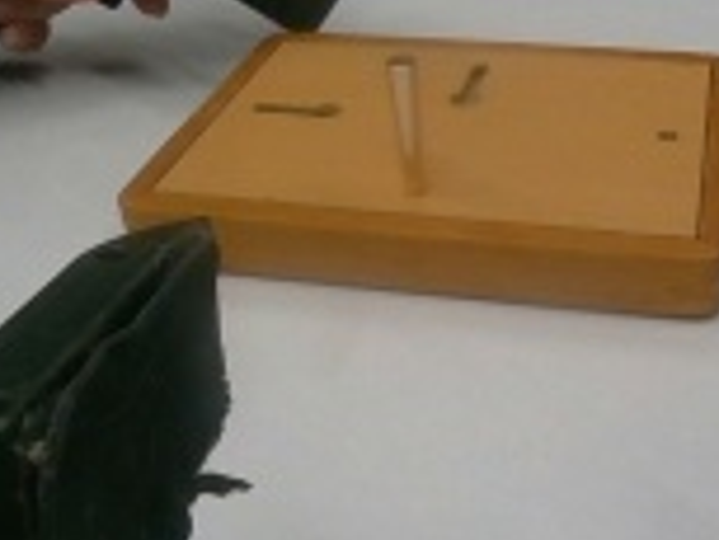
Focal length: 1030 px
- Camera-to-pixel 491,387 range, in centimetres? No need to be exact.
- ~25 centimetres
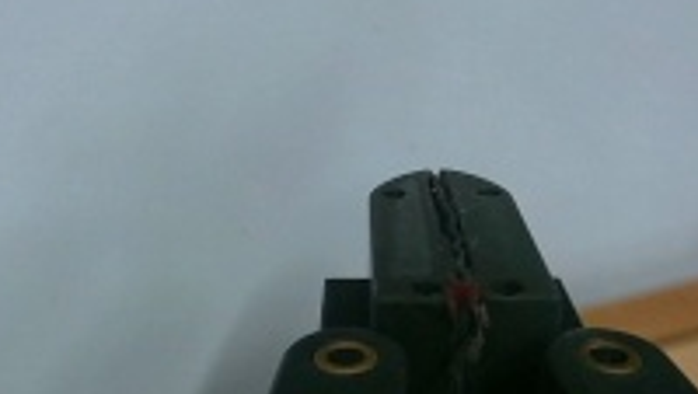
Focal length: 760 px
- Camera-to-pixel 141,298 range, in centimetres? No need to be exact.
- ~15 centimetres
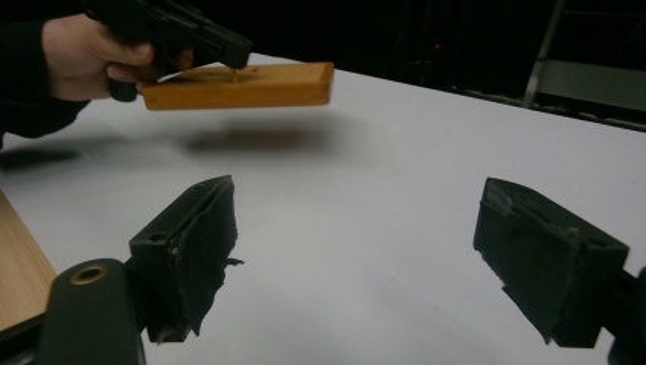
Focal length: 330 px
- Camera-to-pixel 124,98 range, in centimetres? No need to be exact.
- ~32 centimetres
